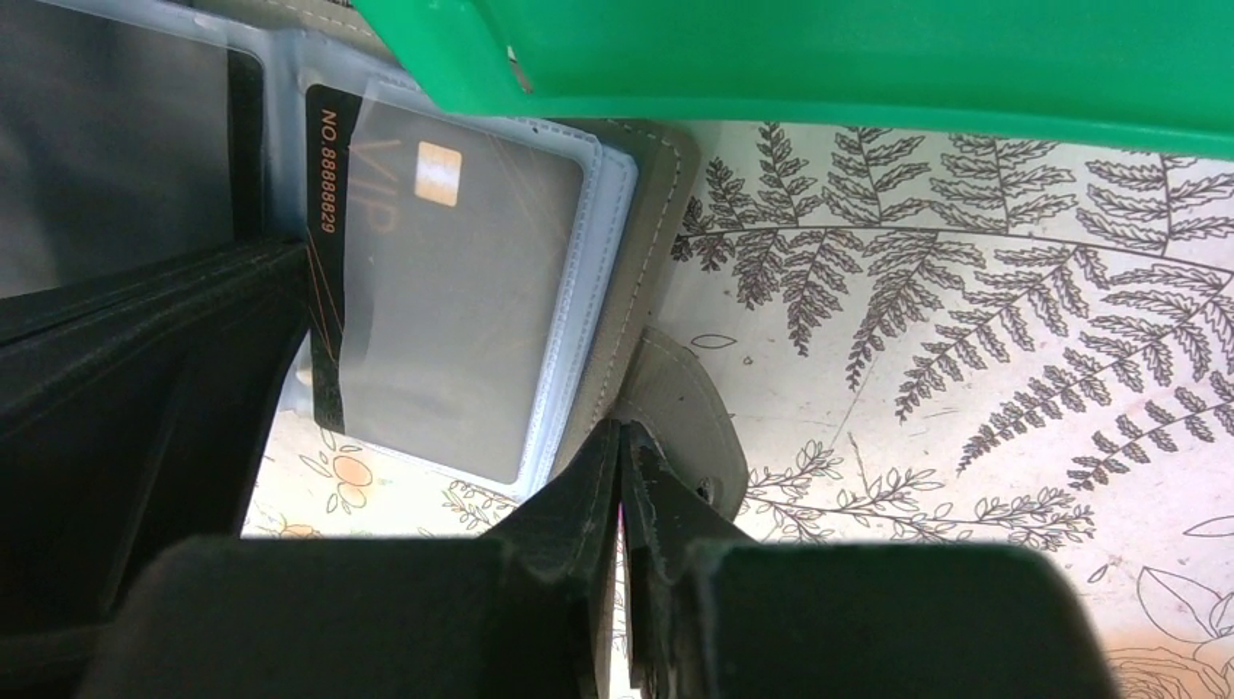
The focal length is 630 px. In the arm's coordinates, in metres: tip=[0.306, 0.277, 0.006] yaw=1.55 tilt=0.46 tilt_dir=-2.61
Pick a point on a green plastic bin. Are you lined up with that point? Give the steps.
Green plastic bin: at (1095, 72)
Spot straight below the gripper: (622, 427)
Error right in the image ≈ 0.064 m
Error up in the image ≈ 0.081 m
Image right, in the arm's axes = (cos(yaw), sin(yaw)) = (cos(1.55), sin(1.55)) = (0.021, 1.000)
Image up, in the arm's axes = (-sin(yaw), cos(yaw)) = (-1.000, 0.021)
Move = error right × image right + error up × image up = 0.064 × (0.021, 1.000) + 0.081 × (-1.000, 0.021) = (-0.080, 0.066) m
New position = tip + move = (0.306, 0.277) + (-0.080, 0.066) = (0.226, 0.343) m
Distance to move = √((-0.080)² + 0.066²) = 0.104 m
Lined up (within 0.02 m)? 0.104 ≥ 0.02, so no
